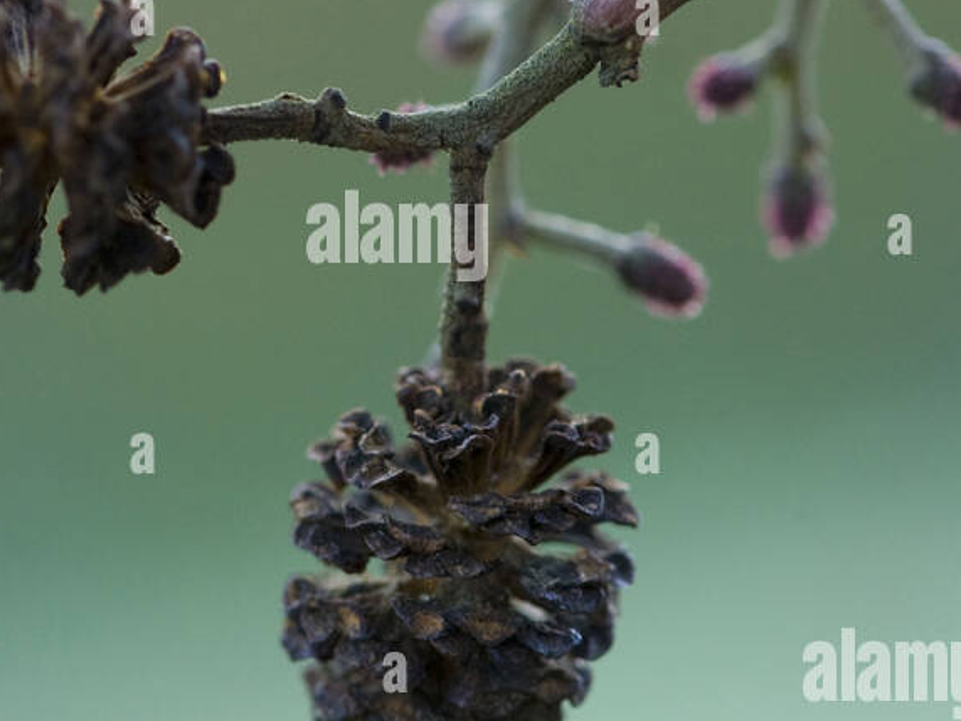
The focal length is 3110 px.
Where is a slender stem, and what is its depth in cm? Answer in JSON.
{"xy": [467, 280], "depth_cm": 12.8}
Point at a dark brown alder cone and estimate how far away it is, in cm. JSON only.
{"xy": [455, 573], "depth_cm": 12.9}
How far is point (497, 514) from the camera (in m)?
0.128
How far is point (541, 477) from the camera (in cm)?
13.2
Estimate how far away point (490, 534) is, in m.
0.129
